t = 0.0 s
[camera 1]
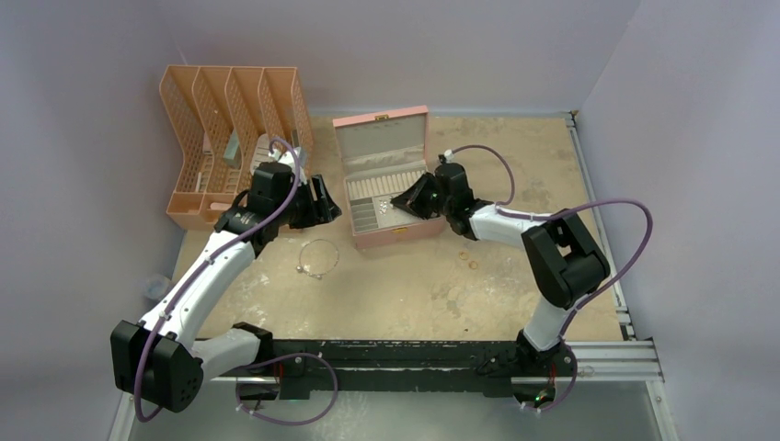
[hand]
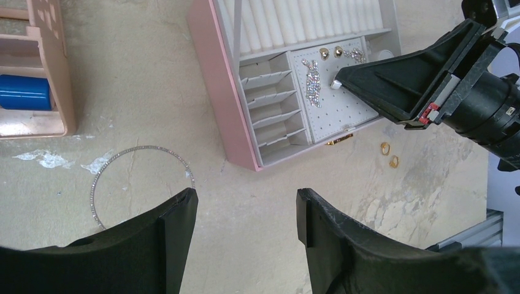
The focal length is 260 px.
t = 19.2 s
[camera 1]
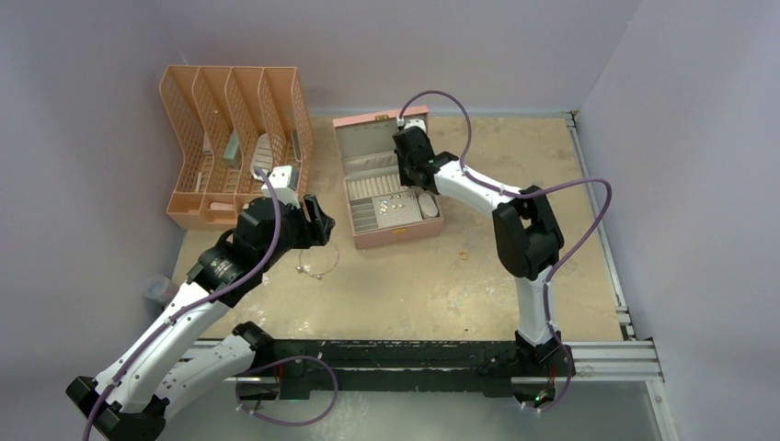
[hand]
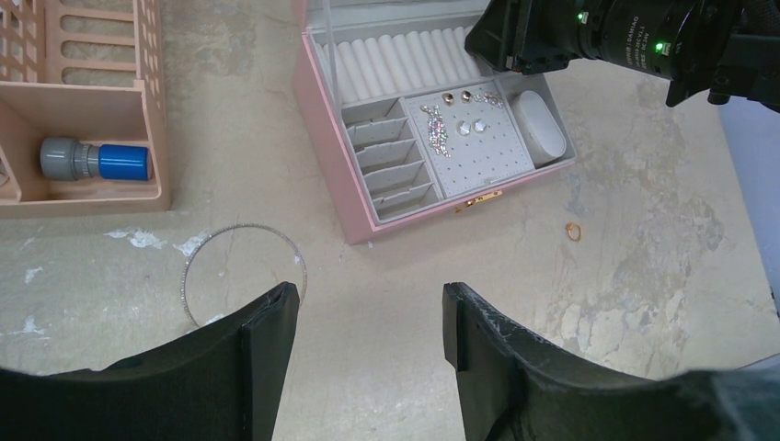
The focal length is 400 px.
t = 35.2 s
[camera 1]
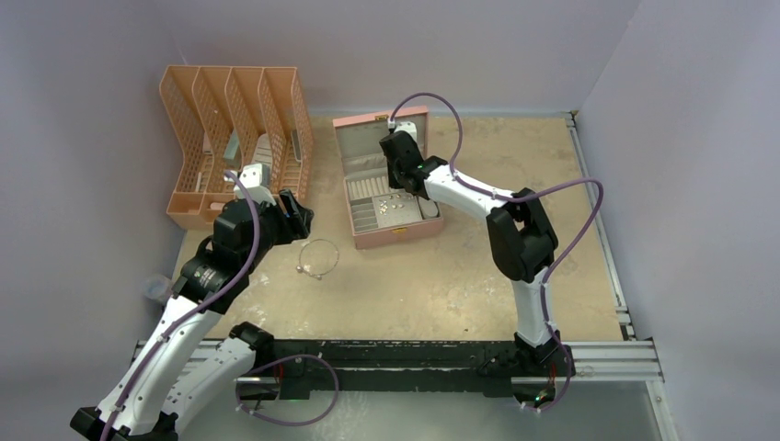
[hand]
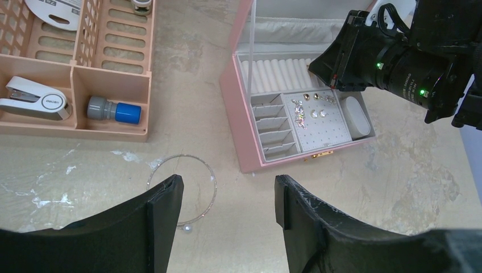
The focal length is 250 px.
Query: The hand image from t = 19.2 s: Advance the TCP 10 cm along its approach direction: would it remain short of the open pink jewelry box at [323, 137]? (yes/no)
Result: Yes.
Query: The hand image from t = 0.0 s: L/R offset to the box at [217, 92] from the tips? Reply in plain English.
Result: Laterally, the box at [217, 92] lies away from the gripper tips by 3.9 cm to the left.
